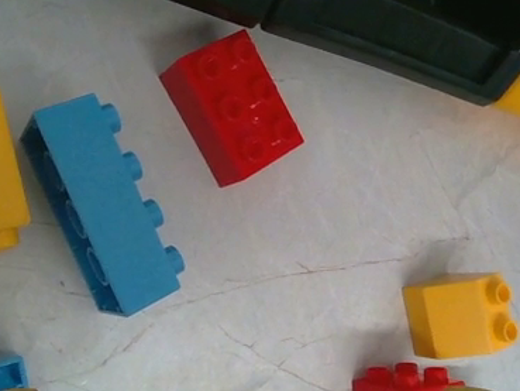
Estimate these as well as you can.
If a spotlight crossed the photo starting at the left edge, would it light the blue studded plastic brick at pixel column 82, row 168 before or after lighting the centre? Answer: before
Could the gripper sweep through the whole right half of the photo and hit the blue studded plastic brick at pixel column 82, row 168? Answer: no
